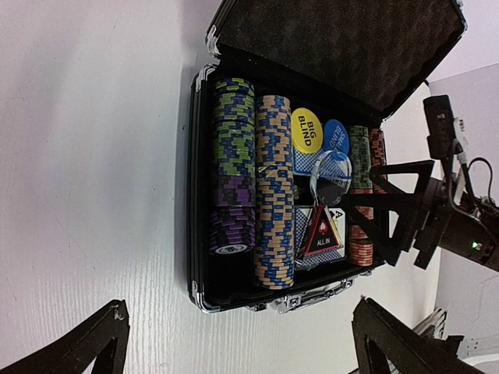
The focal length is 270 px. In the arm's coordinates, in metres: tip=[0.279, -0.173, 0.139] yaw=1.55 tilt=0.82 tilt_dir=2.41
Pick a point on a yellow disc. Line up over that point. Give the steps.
Yellow disc: pixel (307, 134)
Spot straight below the gripper: (147, 265)
Gap right in the image ≈ 0.148 m
Gap up in the image ≈ 0.127 m
Image right, in the arm's axes = (cos(yaw), sin(yaw)) = (cos(1.55), sin(1.55)) = (0.021, 1.000)
Image up, in the arm's axes = (-sin(yaw), cos(yaw)) = (-1.000, 0.021)
Move = gap right × image right + gap up × image up = 0.148 × (0.021, 1.000) + 0.127 × (-1.000, 0.021) = (-0.124, 0.151) m
New position = tip + move = (0.279, -0.173) + (-0.124, 0.151) = (0.155, -0.022) m
Length of the move = √((-0.124)² + 0.151²) = 0.195 m
Lined up already (within 0.02 m)? 0.195 ≥ 0.02, so no
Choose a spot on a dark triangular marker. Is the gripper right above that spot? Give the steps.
Dark triangular marker: pixel (321, 234)
Spot straight below the gripper: (147, 265)
Gap right in the image ≈ 0.167 m
Gap up in the image ≈ 0.023 m
Image right, in the arm's axes = (cos(yaw), sin(yaw)) = (cos(1.55), sin(1.55)) = (0.021, 1.000)
Image up, in the arm's axes = (-sin(yaw), cos(yaw)) = (-1.000, 0.021)
Move = gap right × image right + gap up × image up = 0.167 × (0.021, 1.000) + 0.023 × (-1.000, 0.021) = (-0.019, 0.167) m
New position = tip + move = (0.279, -0.173) + (-0.019, 0.167) = (0.260, -0.006) m
Length of the move = √((-0.019)² + 0.167²) = 0.168 m
Lined up (within 0.02 m)? 0.168 ≥ 0.02, so no
